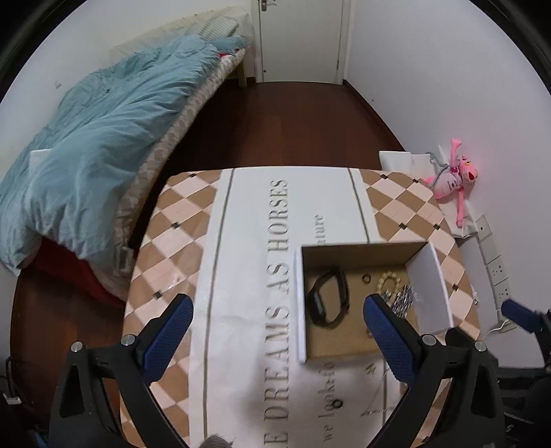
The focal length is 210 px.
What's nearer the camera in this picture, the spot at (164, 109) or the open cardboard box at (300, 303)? The open cardboard box at (300, 303)
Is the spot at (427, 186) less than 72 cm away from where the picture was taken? Yes
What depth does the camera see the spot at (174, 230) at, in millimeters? 317 mm
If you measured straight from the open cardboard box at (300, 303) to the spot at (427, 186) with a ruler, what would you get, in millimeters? 392 mm
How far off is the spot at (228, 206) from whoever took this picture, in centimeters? 34.0 cm
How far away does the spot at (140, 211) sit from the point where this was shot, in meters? 0.441 m
